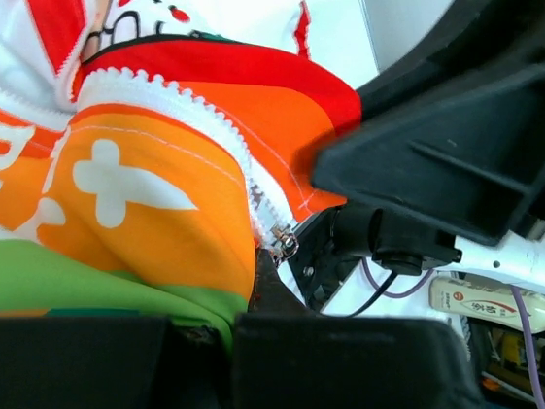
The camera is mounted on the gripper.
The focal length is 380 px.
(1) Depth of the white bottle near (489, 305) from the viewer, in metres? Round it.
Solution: 0.65 m.
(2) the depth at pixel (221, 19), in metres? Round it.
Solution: 0.37 m.
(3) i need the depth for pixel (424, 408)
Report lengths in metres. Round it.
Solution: 0.03 m.
